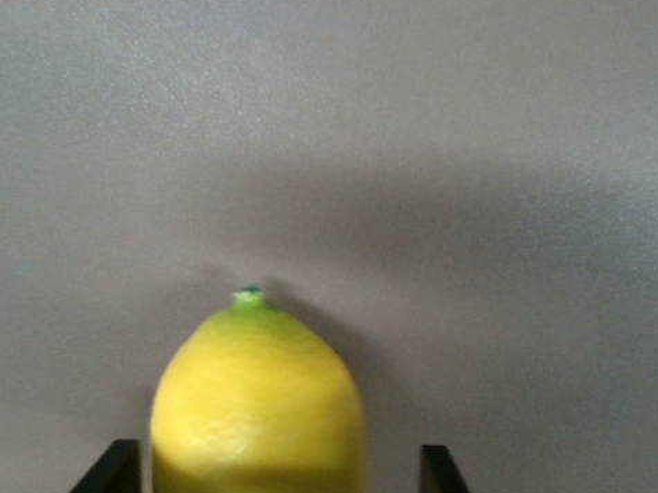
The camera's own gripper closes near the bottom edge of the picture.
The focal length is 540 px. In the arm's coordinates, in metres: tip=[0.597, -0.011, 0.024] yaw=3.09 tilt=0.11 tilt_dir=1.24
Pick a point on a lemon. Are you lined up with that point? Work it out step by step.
Lemon: pixel (256, 456)
Where the gripper would land: (280, 476)
Error right in the image ≈ -0.001 m
Error up in the image ≈ 0.025 m
Image right, in the arm's axes = (cos(yaw), sin(yaw)) = (cos(3.09), sin(3.09)) = (-0.999, 0.052)
Image up, in the arm's axes = (-sin(yaw), cos(yaw)) = (-0.052, -0.999)
Move = error right · image right + error up · image up = -0.001 · (-0.999, 0.052) + 0.025 · (-0.052, -0.999) = (0.000, -0.025) m
Goal = tip + move = (0.597, -0.011) + (0.000, -0.025) = (0.597, -0.036) m
Distance to move = √(0.000² + (-0.025)²) = 0.025 m
Lined up (within 0.02 m)? 0.025 ≥ 0.02, so no
